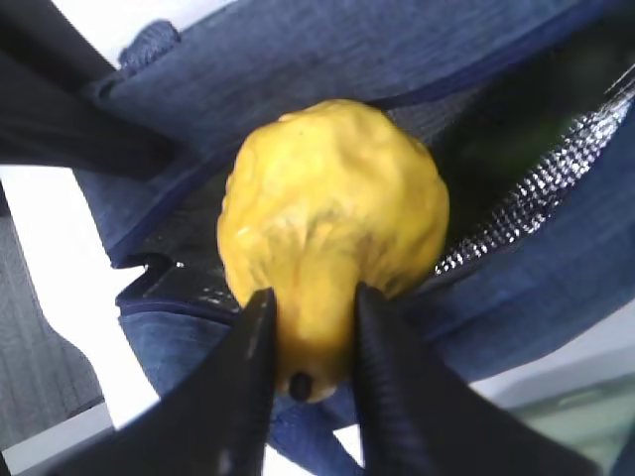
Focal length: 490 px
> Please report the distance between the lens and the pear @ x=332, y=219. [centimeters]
approximately 11.9 cm
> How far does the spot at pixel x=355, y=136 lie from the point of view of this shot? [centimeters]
approximately 13.1 cm
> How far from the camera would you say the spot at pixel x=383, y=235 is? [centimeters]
approximately 12.5 cm
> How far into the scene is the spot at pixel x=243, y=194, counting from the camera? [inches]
approximately 5.3 in
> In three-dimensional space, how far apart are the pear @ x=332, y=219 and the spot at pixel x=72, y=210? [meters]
approximately 0.337 m
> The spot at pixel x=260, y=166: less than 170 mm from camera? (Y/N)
Y
